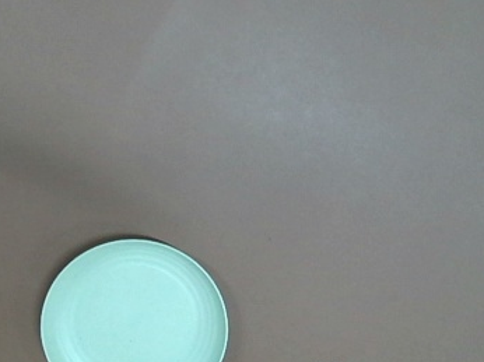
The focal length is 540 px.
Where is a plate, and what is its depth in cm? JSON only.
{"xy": [134, 327], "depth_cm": 66.3}
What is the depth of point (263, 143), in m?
0.638
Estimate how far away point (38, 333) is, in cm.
67.2
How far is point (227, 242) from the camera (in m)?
0.656
